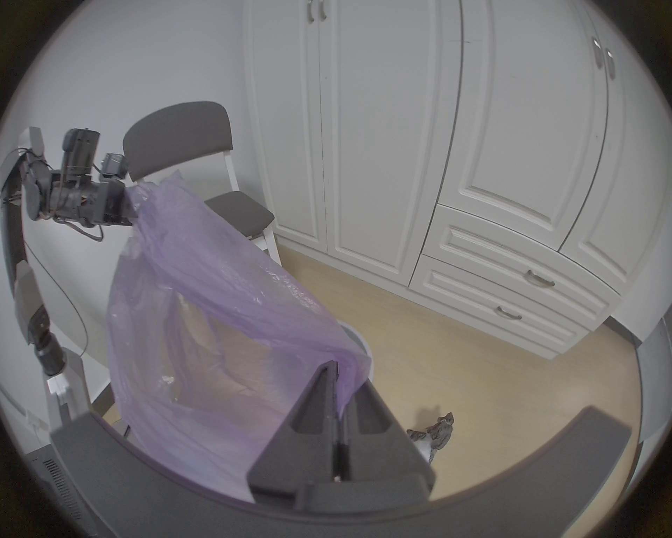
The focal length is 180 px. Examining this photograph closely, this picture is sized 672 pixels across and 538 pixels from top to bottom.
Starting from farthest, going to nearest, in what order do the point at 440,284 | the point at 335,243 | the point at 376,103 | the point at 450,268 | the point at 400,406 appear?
the point at 335,243
the point at 440,284
the point at 450,268
the point at 400,406
the point at 376,103

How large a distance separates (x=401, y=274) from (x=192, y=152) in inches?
35.36

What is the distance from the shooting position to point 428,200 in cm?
47.6

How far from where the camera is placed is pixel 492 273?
46.4 centimetres

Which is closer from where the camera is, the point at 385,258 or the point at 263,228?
the point at 263,228

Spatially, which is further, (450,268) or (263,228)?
(450,268)

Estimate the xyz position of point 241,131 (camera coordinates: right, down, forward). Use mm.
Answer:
(-529, -768, 794)

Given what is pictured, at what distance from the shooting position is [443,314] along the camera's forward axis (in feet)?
2.27

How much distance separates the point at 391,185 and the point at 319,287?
1.751 feet

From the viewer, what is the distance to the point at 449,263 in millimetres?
547

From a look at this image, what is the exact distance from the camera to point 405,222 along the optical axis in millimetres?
563

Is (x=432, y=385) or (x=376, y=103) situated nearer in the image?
(x=376, y=103)

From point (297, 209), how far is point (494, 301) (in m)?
0.88

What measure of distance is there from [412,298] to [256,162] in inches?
44.95

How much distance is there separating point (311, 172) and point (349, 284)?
1.678ft

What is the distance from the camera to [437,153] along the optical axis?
0.39m

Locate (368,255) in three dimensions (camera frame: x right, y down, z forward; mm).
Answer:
(132, -57, 743)

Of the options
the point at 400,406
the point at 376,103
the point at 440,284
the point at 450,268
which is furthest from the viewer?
the point at 440,284

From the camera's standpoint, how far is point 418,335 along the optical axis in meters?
0.64

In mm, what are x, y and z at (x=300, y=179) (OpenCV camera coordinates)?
(-145, -367, 692)

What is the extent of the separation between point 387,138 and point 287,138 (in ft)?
1.30

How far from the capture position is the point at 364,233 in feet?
2.25

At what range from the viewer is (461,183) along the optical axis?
0.40 meters
